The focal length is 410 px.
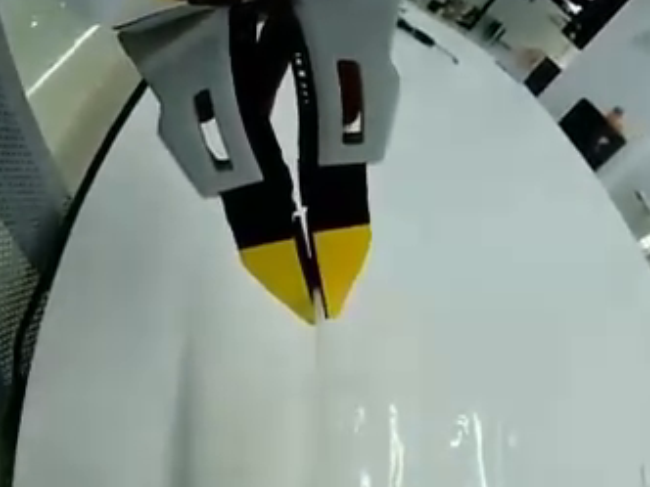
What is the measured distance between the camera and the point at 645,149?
73.56 inches

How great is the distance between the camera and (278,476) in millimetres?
178

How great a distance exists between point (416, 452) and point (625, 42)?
2990 mm

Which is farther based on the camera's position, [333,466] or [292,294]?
[333,466]

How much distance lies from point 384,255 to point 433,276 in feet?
0.161

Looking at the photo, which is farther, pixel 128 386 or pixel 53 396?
pixel 128 386

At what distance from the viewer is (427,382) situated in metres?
0.260

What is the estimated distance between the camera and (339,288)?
0.150 m

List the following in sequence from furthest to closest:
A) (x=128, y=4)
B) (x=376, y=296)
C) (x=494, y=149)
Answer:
(x=494, y=149)
(x=376, y=296)
(x=128, y=4)

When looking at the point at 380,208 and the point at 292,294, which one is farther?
the point at 380,208

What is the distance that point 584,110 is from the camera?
6.784 ft

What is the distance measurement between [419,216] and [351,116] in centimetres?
27.4

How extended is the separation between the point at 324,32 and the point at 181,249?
16.8cm

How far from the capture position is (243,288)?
241 millimetres

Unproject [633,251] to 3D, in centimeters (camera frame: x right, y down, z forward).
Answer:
(78.7, -1.2, 84.6)

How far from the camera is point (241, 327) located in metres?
0.223

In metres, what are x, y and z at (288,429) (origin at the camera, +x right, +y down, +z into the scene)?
(-0.019, 0.095, 0.197)

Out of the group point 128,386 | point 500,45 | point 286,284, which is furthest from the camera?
point 500,45

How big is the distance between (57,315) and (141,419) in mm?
69

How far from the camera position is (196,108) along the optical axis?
11.8 centimetres

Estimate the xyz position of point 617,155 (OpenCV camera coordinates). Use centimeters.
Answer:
(174.1, -60.2, 200.0)

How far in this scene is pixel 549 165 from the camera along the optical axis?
2.612 feet

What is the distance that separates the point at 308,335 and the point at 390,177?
0.704 ft
